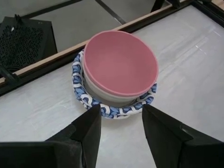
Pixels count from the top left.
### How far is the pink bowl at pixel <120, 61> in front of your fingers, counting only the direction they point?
About 22.6 cm.

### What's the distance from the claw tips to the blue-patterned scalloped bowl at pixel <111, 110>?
About 17.2 cm.

